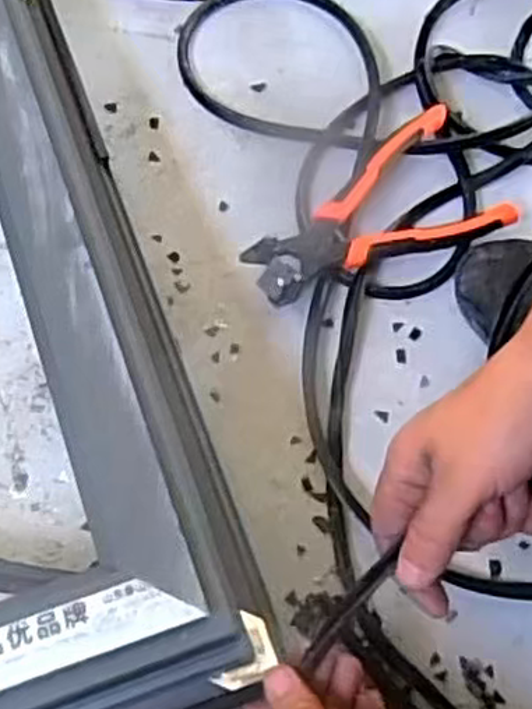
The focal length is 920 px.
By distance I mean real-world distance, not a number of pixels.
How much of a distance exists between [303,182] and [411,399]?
16.3 cm

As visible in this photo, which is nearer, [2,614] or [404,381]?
[2,614]

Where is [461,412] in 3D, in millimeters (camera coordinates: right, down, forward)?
(84, 25, 400)

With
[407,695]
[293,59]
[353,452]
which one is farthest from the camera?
[293,59]

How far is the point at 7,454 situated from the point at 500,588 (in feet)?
0.994

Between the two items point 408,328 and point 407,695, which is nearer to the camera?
point 407,695

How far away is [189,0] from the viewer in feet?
2.186

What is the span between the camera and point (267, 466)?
1.837 feet

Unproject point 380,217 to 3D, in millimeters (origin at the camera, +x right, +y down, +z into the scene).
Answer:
(76, -91, 613)

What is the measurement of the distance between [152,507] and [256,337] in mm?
192

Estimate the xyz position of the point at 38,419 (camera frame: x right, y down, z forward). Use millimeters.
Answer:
(-141, 40, 562)

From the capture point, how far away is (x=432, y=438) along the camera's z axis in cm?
40.2

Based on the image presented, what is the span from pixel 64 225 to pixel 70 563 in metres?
0.198

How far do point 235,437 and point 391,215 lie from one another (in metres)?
0.183

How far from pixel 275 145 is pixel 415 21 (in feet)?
0.480

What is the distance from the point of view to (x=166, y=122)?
0.636m

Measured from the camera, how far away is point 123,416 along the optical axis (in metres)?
0.435

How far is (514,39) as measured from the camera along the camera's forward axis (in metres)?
0.677

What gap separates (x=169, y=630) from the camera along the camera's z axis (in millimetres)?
391

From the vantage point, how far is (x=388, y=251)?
0.584 m

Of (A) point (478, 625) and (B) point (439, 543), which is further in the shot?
(A) point (478, 625)

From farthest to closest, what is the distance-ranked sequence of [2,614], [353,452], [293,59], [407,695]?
1. [293,59]
2. [353,452]
3. [407,695]
4. [2,614]

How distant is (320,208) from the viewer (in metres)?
0.584
